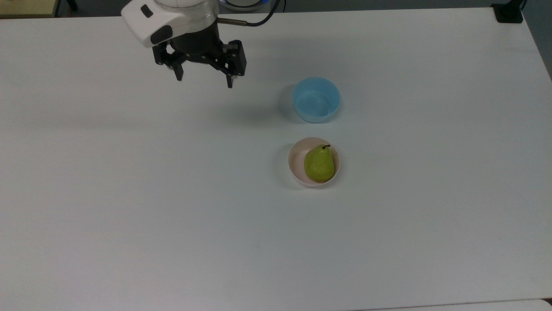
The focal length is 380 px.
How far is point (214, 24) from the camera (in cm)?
56.7
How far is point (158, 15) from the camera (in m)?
0.499
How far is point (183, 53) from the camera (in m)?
0.618
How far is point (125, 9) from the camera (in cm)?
51.4
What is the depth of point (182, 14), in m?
0.500
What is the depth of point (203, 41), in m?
0.566
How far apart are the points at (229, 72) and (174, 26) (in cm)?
15.5
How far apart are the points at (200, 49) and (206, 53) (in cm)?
3.9
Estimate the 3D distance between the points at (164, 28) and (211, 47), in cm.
9.4
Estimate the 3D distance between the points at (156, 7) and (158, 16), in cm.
1.3
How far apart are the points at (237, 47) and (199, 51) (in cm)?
6.6
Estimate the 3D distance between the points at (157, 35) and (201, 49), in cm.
8.3
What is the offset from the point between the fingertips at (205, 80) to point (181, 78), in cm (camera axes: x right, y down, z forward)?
-4.4, -0.1, -0.5
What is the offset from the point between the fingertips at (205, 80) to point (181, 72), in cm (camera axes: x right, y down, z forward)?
-4.3, -1.3, -0.7
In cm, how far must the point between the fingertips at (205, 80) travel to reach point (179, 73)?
4.8
